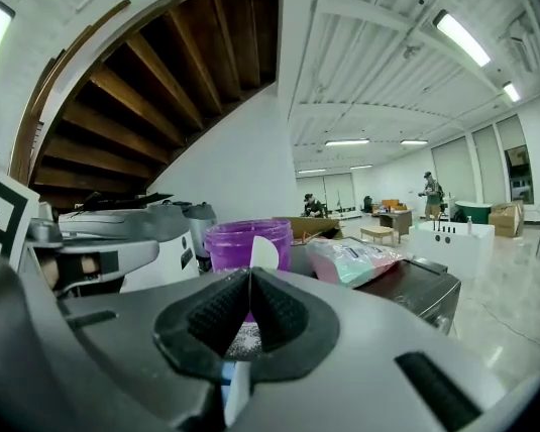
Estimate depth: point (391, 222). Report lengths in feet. about 11.9 ft
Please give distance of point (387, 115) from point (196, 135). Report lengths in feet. about 11.1 ft
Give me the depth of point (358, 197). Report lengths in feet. about 15.6 ft
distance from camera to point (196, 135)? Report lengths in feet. about 4.6 ft
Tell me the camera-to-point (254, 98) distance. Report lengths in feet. about 4.8 ft
